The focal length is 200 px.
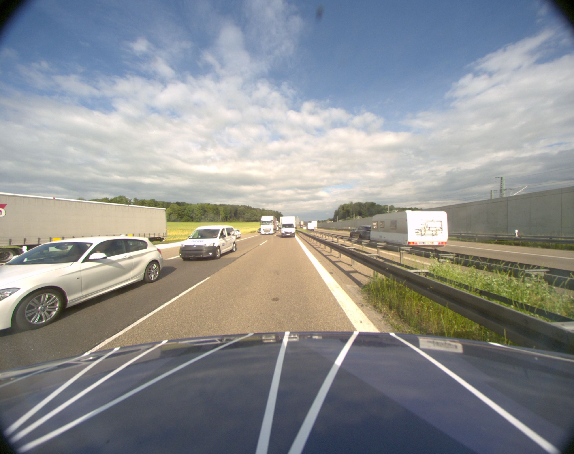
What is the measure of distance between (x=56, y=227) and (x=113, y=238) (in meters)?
3.74

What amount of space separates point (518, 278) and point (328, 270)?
471 cm

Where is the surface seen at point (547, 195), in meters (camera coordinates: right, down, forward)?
(25.06, -3.02, 19.57)

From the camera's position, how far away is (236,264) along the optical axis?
9.55 m

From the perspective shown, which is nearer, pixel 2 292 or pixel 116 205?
pixel 2 292

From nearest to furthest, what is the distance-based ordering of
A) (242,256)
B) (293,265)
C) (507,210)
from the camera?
(293,265)
(242,256)
(507,210)

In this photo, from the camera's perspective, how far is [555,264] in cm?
860

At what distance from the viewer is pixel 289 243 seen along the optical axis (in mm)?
19750

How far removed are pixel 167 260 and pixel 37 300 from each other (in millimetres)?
8405

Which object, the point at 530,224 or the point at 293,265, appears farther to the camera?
the point at 530,224

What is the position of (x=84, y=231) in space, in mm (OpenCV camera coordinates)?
(-15502, 322, 15623)

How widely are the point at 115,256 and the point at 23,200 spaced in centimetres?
1367

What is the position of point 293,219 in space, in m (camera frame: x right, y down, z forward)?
(0.97, -1.11, 30.57)

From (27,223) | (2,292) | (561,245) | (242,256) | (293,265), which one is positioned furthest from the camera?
(561,245)

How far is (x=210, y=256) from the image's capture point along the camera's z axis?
979 cm

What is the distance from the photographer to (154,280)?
6122 mm

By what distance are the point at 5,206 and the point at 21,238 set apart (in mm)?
1977

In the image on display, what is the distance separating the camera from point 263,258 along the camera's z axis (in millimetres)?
11018

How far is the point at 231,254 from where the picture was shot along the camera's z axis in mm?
13194

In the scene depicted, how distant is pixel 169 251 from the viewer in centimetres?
1593

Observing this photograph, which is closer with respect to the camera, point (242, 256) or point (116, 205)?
point (242, 256)

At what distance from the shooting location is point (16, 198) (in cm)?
1246

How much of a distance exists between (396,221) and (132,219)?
22.2m
